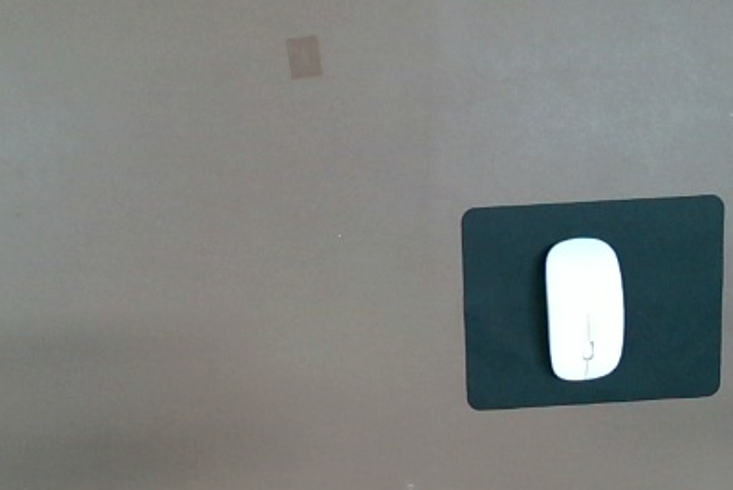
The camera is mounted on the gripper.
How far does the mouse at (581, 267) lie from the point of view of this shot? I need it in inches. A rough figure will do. approx. 21 inches
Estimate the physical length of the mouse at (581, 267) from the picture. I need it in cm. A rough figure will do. approx. 11 centimetres
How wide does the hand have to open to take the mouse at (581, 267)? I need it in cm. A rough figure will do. approx. 6 centimetres
